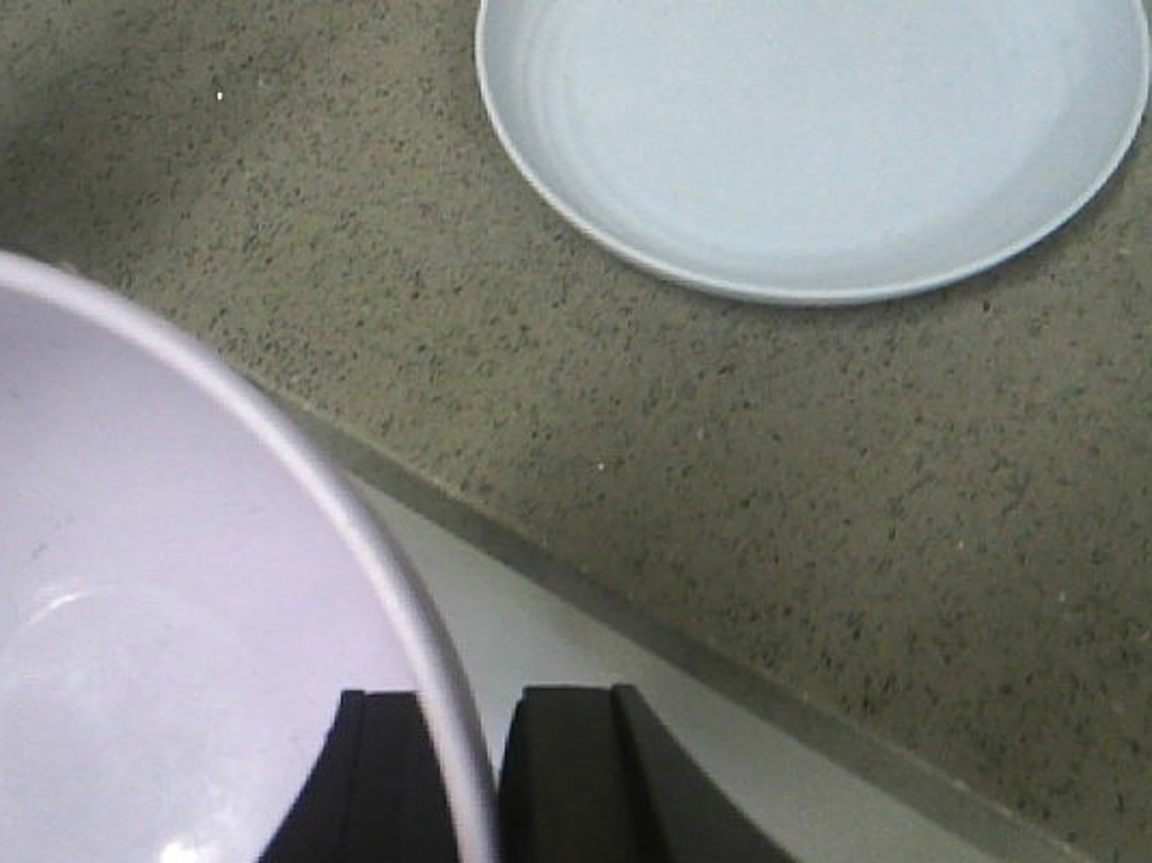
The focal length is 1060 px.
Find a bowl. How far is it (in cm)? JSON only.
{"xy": [37, 691], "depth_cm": 15.4}
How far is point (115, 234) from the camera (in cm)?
40.2
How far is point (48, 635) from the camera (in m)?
0.15
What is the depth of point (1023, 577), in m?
0.32
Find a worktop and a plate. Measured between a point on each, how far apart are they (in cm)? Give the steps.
Worktop: pixel (833, 477), depth ≈ 33.6 cm
Plate: pixel (812, 119), depth ≈ 39.2 cm
Gap in the image plane ≈ 13.1 cm
Depth gap = 39.2 − 33.6 = 5.6 cm
Distance = √(gap in the image plane² + depth gap²) = √(13.1² + 5.6²) = 14.2 cm
